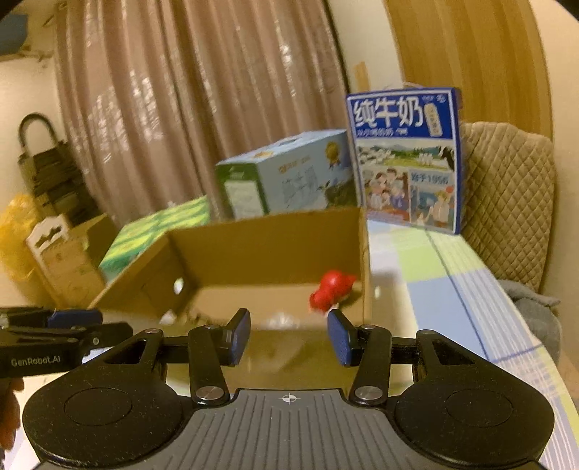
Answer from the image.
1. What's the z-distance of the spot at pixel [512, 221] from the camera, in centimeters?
approximately 52.0 centimeters
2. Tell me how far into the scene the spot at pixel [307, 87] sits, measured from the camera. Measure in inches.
approximately 46.6 inches
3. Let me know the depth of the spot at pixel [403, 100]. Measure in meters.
approximately 0.399 meters
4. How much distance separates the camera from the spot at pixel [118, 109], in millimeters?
approximately 1249 millimeters
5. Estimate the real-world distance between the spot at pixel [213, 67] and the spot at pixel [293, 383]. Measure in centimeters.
approximately 148.7 centimeters
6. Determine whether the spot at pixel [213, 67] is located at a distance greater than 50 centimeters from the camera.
yes
